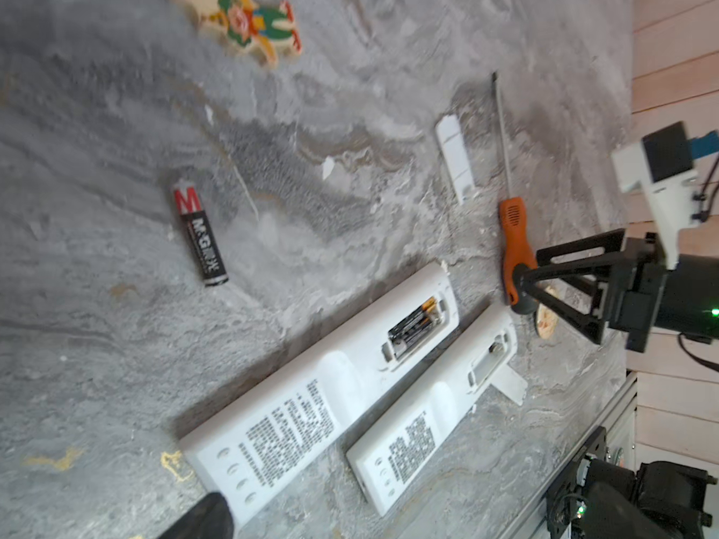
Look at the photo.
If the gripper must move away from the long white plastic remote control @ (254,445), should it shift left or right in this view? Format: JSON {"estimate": "right"}
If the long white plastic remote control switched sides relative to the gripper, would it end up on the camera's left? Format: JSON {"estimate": "no"}
